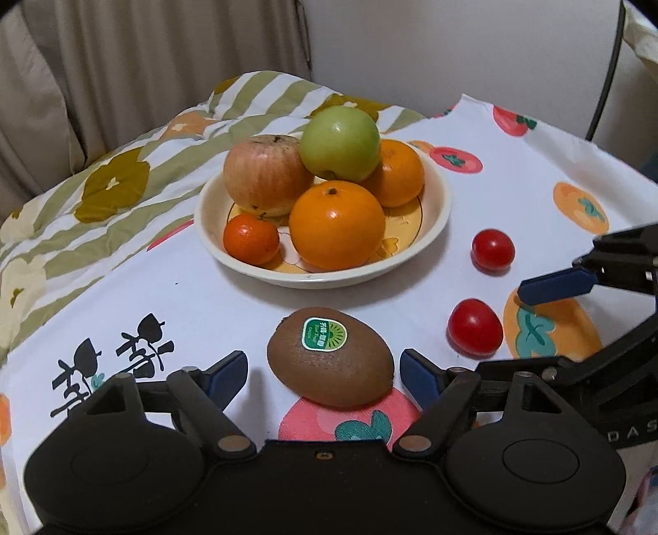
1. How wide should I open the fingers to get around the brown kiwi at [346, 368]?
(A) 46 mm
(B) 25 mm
A
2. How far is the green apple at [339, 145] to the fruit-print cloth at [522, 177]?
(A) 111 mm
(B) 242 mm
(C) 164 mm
B
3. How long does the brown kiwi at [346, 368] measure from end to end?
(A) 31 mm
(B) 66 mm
B
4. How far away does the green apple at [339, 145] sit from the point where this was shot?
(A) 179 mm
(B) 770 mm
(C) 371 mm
A
